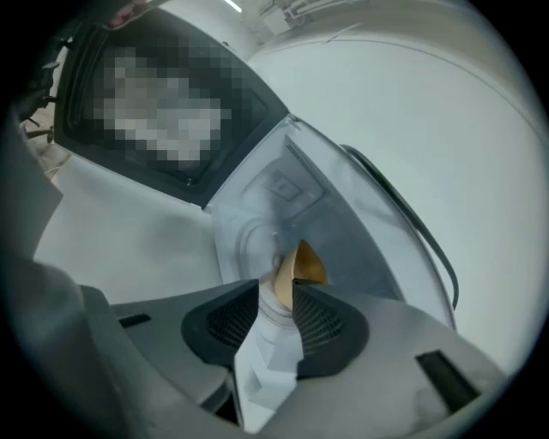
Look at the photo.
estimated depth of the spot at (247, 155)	20.1 cm
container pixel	(307, 262)
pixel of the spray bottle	no spray bottle visible
